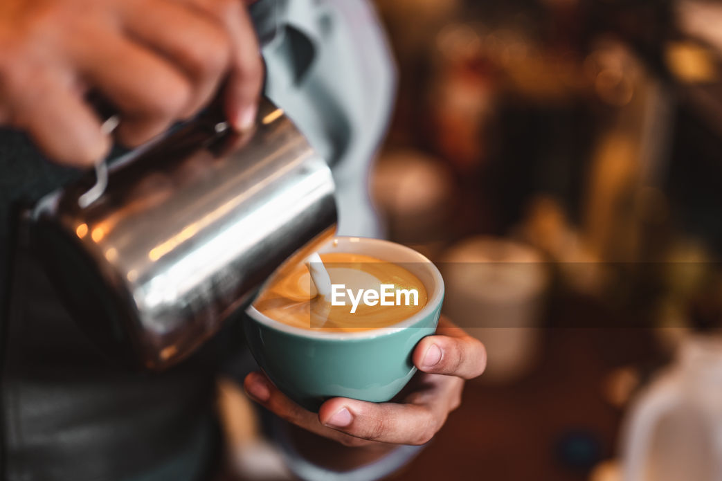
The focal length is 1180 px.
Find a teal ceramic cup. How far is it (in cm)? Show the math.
Position in the image: (347, 351)
Endpoints: (275, 383), (441, 287)
Size in pixels = √((441 − 275)² + (383 − 287)²) = 192 px
Actual size ≈ 8.2 cm
Distance from the camera = focal length × actual size / size in pixels = 1180 × 8.2 / 192 = 50.4 cm
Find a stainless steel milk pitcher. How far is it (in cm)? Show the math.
Position in the image: (183, 233)
Endpoints: (66, 302), (319, 156)
Size in pixels = √((319 − 66)² + (302 − 156)²) = 292 px
Actual size ≈ 12.1 cm
Distance from the camera = focal length × actual size / size in pixels = 1180 × 12.1 / 292 = 48.9 cm
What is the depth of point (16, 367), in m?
0.708
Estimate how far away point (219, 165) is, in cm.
50.1
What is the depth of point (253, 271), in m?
0.504
